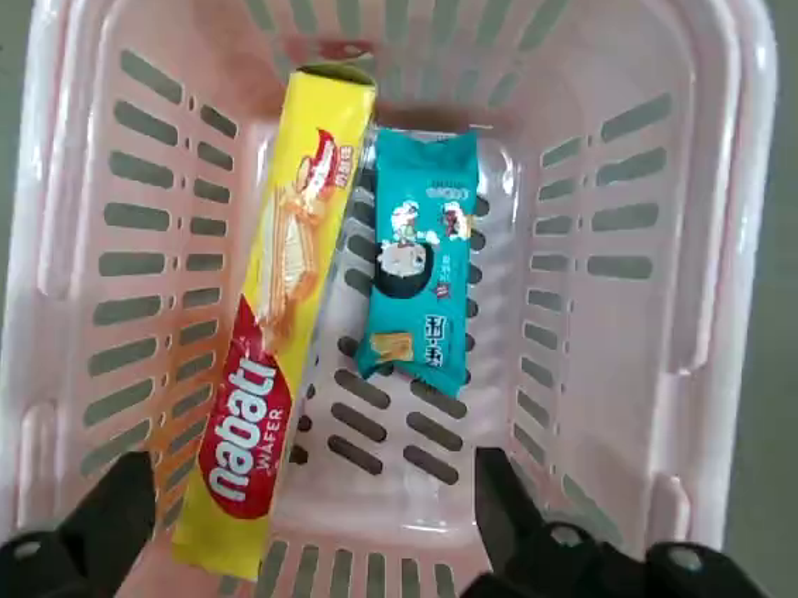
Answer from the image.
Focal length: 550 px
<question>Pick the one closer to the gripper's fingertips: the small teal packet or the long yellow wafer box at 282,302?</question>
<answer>long yellow wafer box</answer>
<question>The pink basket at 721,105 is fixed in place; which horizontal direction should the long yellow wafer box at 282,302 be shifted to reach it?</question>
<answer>right</answer>
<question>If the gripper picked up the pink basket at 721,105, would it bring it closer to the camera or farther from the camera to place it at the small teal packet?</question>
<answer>farther</answer>
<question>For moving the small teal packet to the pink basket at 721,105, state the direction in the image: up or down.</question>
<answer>up</answer>
